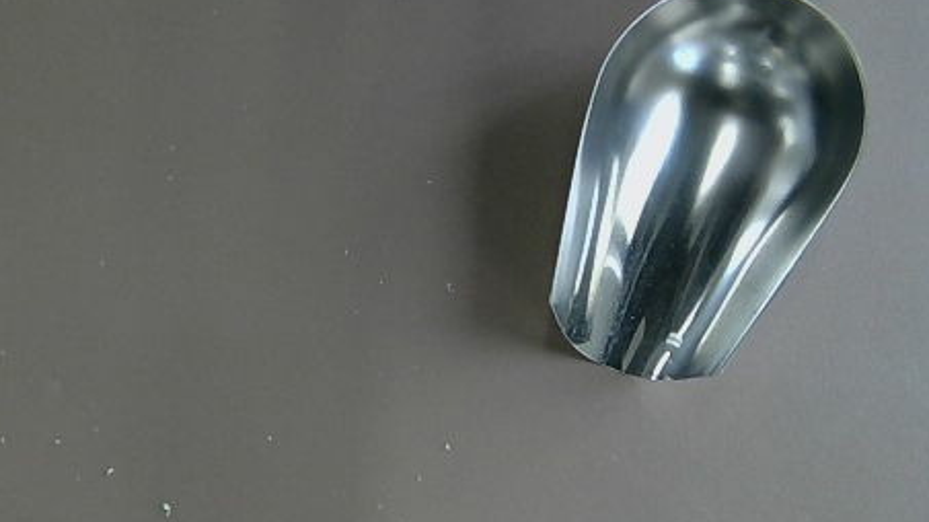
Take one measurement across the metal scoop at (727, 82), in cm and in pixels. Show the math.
Real size ≈ 9.2 cm
Edge pixels: (613, 48), (863, 123)
Apparent size = √((863 − 613)² + (123 − 48)²) = 261 px
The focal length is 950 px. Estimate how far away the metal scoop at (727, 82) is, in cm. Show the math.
Depth = focal length × real size / apparent size = 950 × 9.2 / 261 = 33.5 cm
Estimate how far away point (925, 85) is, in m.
0.377
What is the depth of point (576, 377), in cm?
37.4
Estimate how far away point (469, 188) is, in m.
0.380
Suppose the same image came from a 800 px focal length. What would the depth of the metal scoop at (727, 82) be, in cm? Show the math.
Depth = focal length × real size / apparent size = 800 × 9.2 / 261 = 28.2 cm
